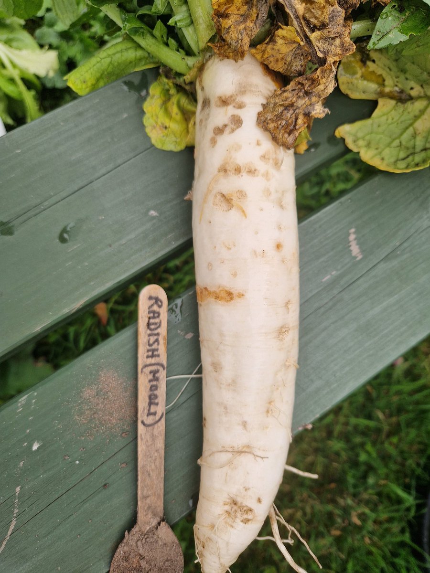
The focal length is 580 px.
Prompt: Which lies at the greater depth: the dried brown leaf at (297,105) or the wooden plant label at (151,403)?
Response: wooden plant label

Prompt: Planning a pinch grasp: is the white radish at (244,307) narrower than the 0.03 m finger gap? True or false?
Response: False.

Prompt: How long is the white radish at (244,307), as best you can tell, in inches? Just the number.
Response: 9.2

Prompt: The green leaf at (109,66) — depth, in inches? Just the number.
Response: 10.9

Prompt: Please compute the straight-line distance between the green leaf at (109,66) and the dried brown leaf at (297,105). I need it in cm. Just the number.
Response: 9.3

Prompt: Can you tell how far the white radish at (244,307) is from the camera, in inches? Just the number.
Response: 10.2

